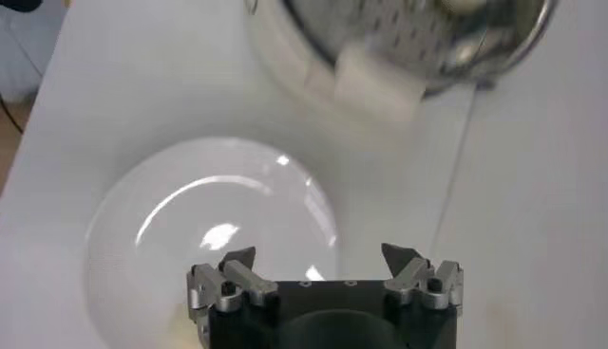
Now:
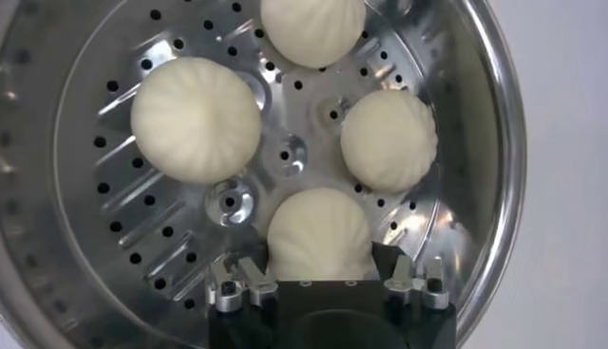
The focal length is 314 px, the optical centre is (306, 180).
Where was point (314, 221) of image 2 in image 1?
out of view
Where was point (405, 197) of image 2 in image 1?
[464, 24]
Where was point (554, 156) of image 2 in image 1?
[557, 67]
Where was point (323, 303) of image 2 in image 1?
on the gripper
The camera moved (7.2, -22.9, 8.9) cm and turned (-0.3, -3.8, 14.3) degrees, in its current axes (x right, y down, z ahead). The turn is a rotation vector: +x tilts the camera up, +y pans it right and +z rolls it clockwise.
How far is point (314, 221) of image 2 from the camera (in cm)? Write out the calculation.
Match in image 1: out of view, so can't triangulate
Estimated depth ≈ 22.9 cm
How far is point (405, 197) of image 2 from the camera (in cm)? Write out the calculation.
Match in image 1: (464, 24)
Lens distortion: small
Without the rotation = (464, 24) rotated by (0.3, 3.8, -14.3) degrees = (445, -21)
Disparity in y = -21 - 197 = -218 px
Pixels from centre = -21 - 180 = -201 px
Depth = (focal length · move down - pixels from centre · move ahead) / disparity = (314 · (-22.9) - (-201) · 8.9) / (-218) = (-7190.6 - (-1788.9)) / (-218) = -5401.7 / (-218) = 24.8 cm
